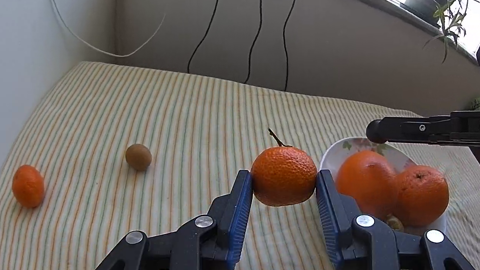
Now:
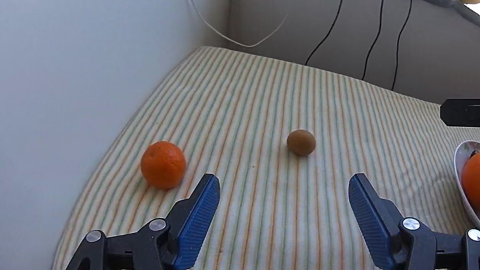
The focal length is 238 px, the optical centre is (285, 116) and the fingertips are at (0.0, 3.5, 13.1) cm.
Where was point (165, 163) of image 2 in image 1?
[24, 185]
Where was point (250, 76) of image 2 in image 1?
[111, 89]
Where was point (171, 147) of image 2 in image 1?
[29, 169]
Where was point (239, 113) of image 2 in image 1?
[93, 130]
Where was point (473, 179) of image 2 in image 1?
[348, 184]
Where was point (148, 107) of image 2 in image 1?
[26, 130]
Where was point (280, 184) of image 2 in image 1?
[117, 199]
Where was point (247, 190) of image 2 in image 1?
[89, 207]
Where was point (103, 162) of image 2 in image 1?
out of view
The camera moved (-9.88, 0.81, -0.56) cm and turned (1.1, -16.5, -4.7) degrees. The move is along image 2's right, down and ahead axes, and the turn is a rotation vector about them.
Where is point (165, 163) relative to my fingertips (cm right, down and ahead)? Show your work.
Match in image 1: (24, 185)
Lens distortion: too large to triangulate
Depth ≈ 16.3 cm
Right of the camera ≈ -9.1 cm
Down from the camera ≈ 3.6 cm
From the fingertips = (right, down, depth) − fingertips = (-9.1, 3.6, 16.3) − (0.0, 3.5, 13.1) = (-9.1, 0.1, 3.2) cm
Between the fingers? no
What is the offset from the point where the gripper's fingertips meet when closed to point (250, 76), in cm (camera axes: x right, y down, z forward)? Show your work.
Match in image 1: (111, 89)
Lens distortion: too large to triangulate
Depth ≈ 31.4 cm
Right of the camera = (x − centre x) × depth ÷ focal length = (250 − 285) × 31.4 ÷ 238 = -4.6 cm
Down from the camera = (y − centre y) × depth ÷ focal length = (76 − 116) × 31.4 ÷ 238 = -5.3 cm
From the fingertips = (right, down, depth) − fingertips = (-4.6, -5.3, 31.4) − (0.0, 3.5, 13.1) = (-4.6, -8.8, 18.3) cm
Between the fingers? no
